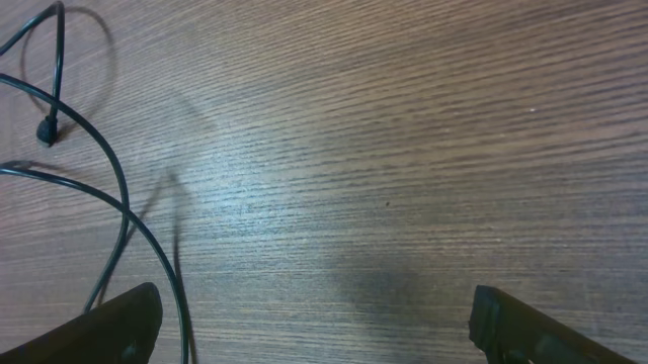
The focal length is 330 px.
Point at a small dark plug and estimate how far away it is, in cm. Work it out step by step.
Location: (46, 131)
Edge pixels: (47, 116), (47, 146)
Apparent span = 146 - 116 = 30 px
True span: about 1.9 cm
Distance = focal length * true span / apparent span = 330 * 1.9 / 30 = 20.9 cm
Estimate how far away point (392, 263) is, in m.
0.13
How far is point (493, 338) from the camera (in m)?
0.09
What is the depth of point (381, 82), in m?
0.14
